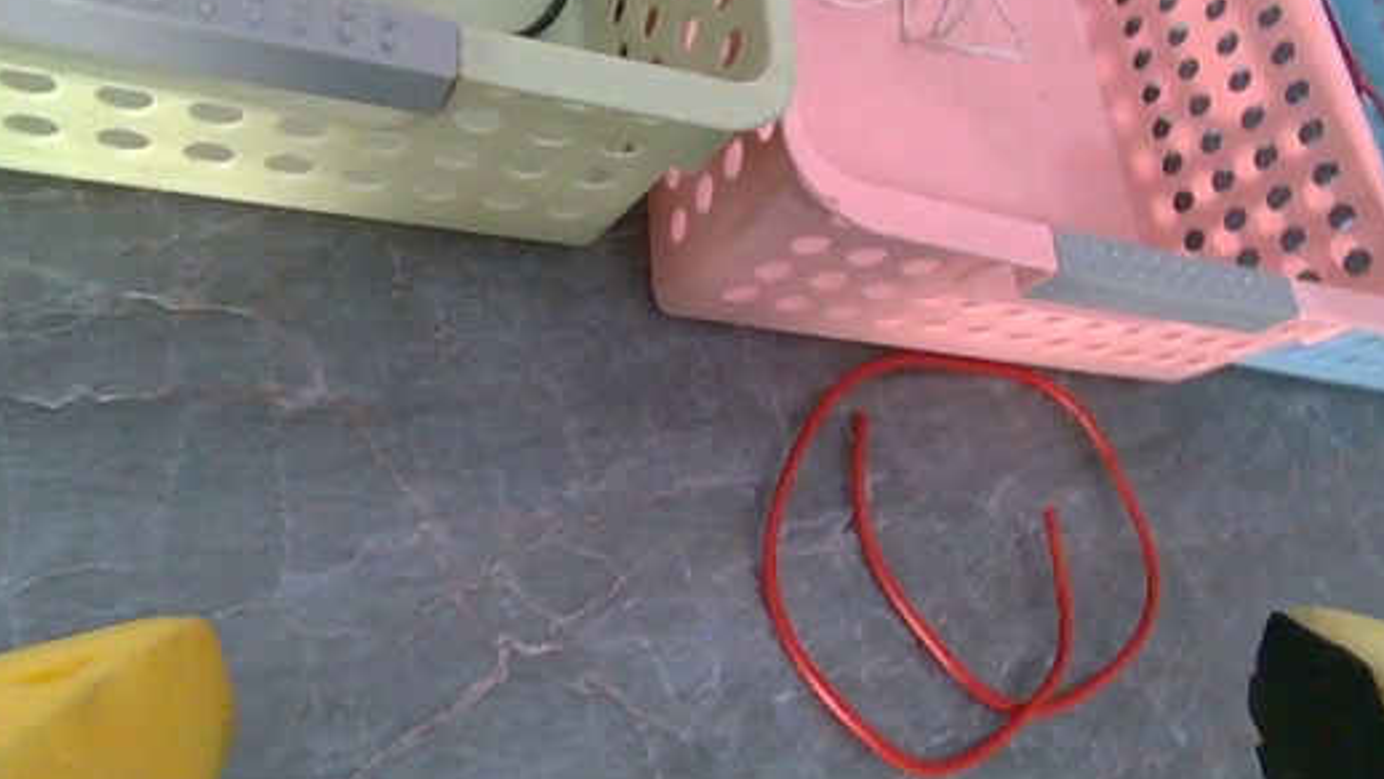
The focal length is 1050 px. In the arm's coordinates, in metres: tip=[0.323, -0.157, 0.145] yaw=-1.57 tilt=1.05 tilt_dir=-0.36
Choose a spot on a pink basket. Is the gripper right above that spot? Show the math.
Pink basket: at (1134, 286)
Going straight down, the gripper lands at: (370, 763)
Offset right in the image: about 0.127 m
Offset up in the image: about 0.094 m
Image right, in the arm's axes = (cos(yaw), sin(yaw)) = (cos(-1.57), sin(-1.57)) = (0.001, -1.000)
Image up, in the arm's axes = (-sin(yaw), cos(yaw)) = (1.000, 0.001)
Move = offset right * image right + offset up * image up = 0.127 * (0.001, -1.000) + 0.094 * (1.000, 0.001) = (0.094, -0.127) m
Target = tip + move = (0.323, -0.157) + (0.094, -0.127) = (0.417, -0.284) m
Length of the move = sqrt(0.094^2 + (-0.127)^2) = 0.158 m
Lined up (within 0.02 m)? 0.158 >= 0.02, so no
